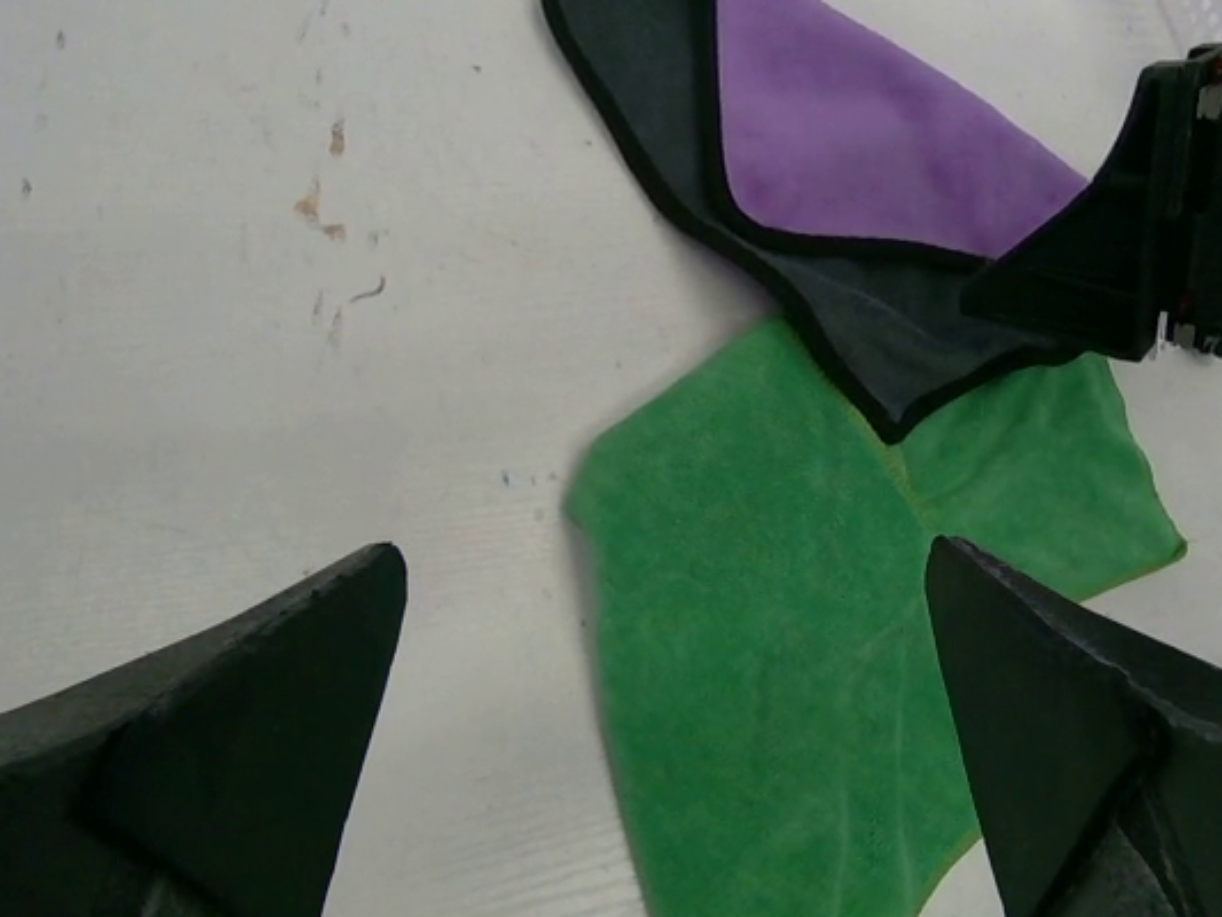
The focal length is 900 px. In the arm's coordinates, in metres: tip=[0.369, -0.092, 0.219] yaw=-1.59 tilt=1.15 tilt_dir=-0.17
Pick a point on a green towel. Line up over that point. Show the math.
Green towel: at (817, 672)
Spot straight below the gripper: (515, 616)
Gap right in the image ≈ 0.122 m
Gap up in the image ≈ -0.021 m
Image right, in the arm's axes = (cos(yaw), sin(yaw)) = (cos(-1.59), sin(-1.59)) = (-0.019, -1.000)
Image up, in the arm's axes = (-sin(yaw), cos(yaw)) = (1.000, -0.019)
Move = gap right × image right + gap up × image up = 0.122 × (-0.019, -1.000) + (-0.021) × (1.000, -0.019) = (-0.023, -0.122) m
New position = tip + move = (0.369, -0.092) + (-0.023, -0.122) = (0.346, -0.214) m
Distance to move = √((-0.023)² + (-0.122)²) = 0.124 m
Lined up before the move (within 0.02 m)? 0.124 ≥ 0.02, so no
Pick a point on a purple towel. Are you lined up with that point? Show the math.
Purple towel: at (860, 136)
Spot straight below the gripper: (515, 616)
Gap right in the image ≈ 0.147 m
Gap up in the image ≈ 0.227 m
Image right, in the arm's axes = (cos(yaw), sin(yaw)) = (cos(-1.59), sin(-1.59)) = (-0.019, -1.000)
Image up, in the arm's axes = (-sin(yaw), cos(yaw)) = (1.000, -0.019)
Move = gap right × image right + gap up × image up = 0.147 × (-0.019, -1.000) + 0.227 × (1.000, -0.019) = (0.224, -0.151) m
New position = tip + move = (0.369, -0.092) + (0.224, -0.151) = (0.593, -0.243) m
Distance to move = √(0.224² + (-0.151)²) = 0.270 m
Lined up (within 0.02 m)? 0.270 ≥ 0.02, so no
